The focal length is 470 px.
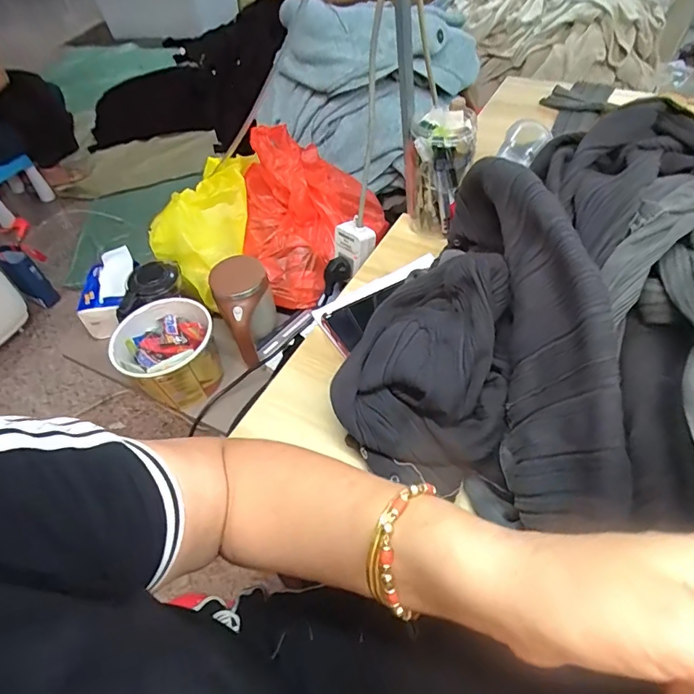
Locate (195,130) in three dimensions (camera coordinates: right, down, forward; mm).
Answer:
(-754, -1080, 2322)

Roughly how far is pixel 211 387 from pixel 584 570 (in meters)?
0.641

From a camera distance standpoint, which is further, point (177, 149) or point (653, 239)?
point (177, 149)

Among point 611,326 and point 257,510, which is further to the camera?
point 611,326

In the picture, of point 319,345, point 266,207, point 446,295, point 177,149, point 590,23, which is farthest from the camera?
point 177,149

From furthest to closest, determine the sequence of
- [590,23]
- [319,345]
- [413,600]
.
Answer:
[590,23] → [319,345] → [413,600]

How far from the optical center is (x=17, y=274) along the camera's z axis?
1575 millimetres

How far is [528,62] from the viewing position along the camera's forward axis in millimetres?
1858

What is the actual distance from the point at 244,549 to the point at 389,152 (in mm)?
823

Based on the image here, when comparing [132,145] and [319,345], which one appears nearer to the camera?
[319,345]

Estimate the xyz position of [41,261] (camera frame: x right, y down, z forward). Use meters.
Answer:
(-1.094, -0.306, 1.670)

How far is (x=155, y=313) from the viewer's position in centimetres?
72.3

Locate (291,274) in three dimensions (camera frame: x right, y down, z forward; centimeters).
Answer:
(-9.6, -12.7, 80.9)

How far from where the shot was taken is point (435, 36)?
0.841 meters

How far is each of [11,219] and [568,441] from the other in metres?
2.333

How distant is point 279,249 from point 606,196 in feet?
1.712

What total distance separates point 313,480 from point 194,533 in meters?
0.074

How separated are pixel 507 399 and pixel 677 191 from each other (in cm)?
24.4

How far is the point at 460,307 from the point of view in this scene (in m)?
0.425

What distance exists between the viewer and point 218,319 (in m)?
0.818

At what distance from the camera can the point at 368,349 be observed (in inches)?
17.67

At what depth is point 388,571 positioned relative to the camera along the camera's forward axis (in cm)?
21.7

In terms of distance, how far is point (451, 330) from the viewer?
40.7 centimetres
